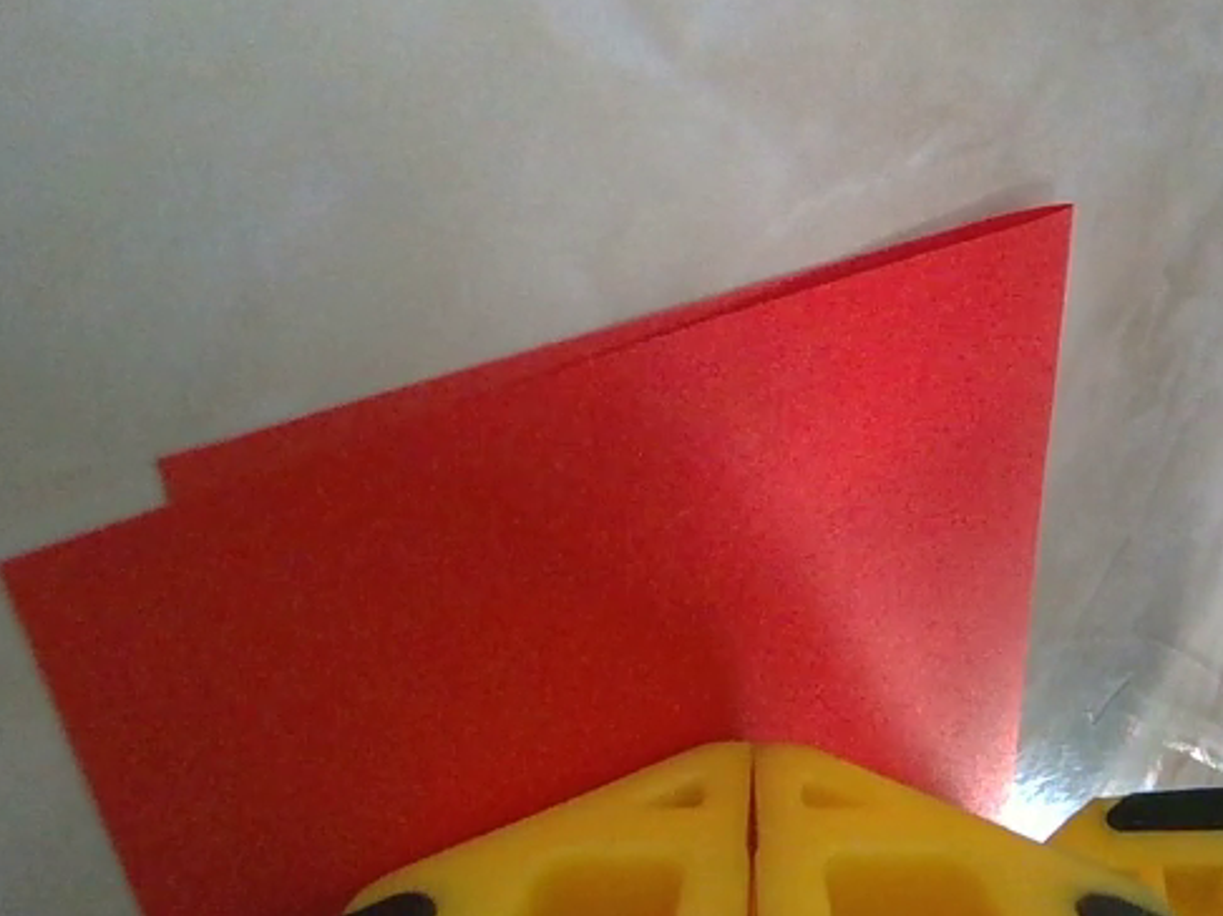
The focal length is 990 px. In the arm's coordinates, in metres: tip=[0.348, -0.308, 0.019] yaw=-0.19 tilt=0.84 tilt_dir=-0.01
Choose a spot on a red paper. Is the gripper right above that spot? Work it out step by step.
Red paper: at (751, 522)
Spot straight below the gripper: (734, 781)
Gap right in the image: about 0.001 m
Gap up in the image: about 0.027 m
Image right, in the arm's axes = (cos(yaw), sin(yaw)) = (cos(-0.19), sin(-0.19)) = (0.982, -0.189)
Image up, in the arm's axes = (-sin(yaw), cos(yaw)) = (0.189, 0.982)
Move = gap right * image right + gap up * image up = 0.001 * (0.982, -0.189) + 0.027 * (0.189, 0.982) = (0.006, 0.026) m
Target = tip + move = (0.348, -0.308) + (0.006, 0.026) = (0.354, -0.282) m
Distance to move = sqrt(0.006^2 + 0.026^2) = 0.027 m
Lined up (within 0.02 m)? 0.027 >= 0.02, so no
